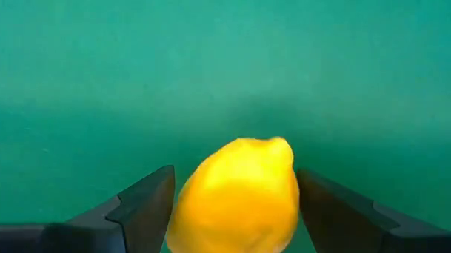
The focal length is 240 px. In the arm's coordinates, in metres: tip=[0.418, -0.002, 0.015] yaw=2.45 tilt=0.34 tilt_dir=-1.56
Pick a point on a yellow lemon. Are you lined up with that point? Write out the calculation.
Yellow lemon: at (236, 200)
Spot straight below the gripper: (238, 174)
Error right in the picture: about 0.003 m
Error up in the picture: about -0.002 m
Picture right, in the arm's axes = (cos(yaw), sin(yaw)) = (cos(2.45), sin(2.45)) = (-0.770, 0.638)
Picture up, in the arm's axes = (-sin(yaw), cos(yaw)) = (-0.638, -0.770)
Move = error right * picture right + error up * picture up = 0.003 * (-0.770, 0.638) + (-0.002) * (-0.638, -0.770) = (-0.001, 0.003) m
Goal = tip + move = (0.418, -0.002) + (-0.001, 0.003) = (0.417, 0.001) m
Length of the move = sqrt((-0.001)^2 + 0.003^2) = 0.003 m
Lined up (within 0.02 m)? 0.003 < 0.02, so yes
